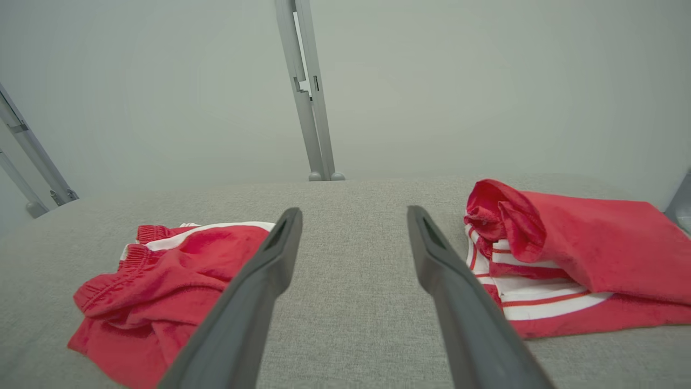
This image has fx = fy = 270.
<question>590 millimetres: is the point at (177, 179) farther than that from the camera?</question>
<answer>yes</answer>
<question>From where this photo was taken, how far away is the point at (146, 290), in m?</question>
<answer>0.199 metres</answer>
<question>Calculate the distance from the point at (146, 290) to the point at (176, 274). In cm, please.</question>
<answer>2.4 centimetres</answer>
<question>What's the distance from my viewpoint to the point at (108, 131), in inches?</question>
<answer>32.2 inches</answer>
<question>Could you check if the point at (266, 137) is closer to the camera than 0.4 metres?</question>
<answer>no</answer>
